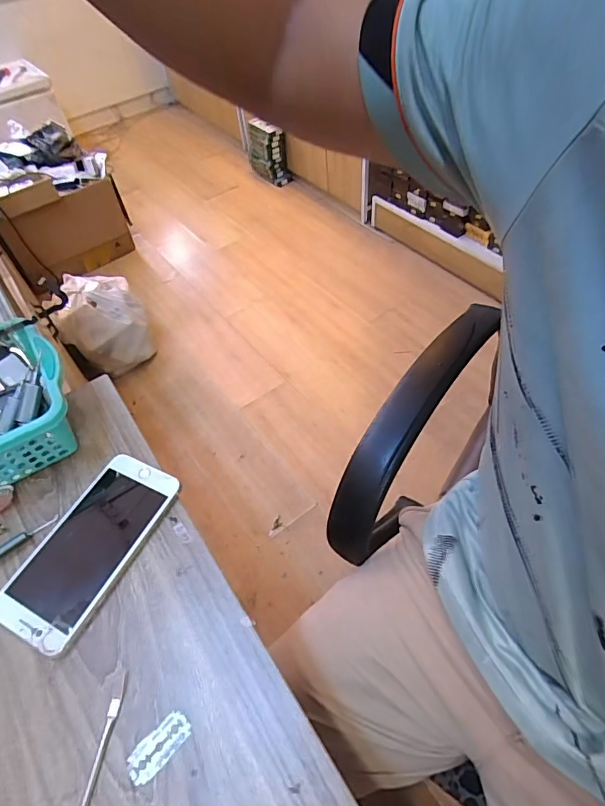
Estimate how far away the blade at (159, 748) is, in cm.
28.8
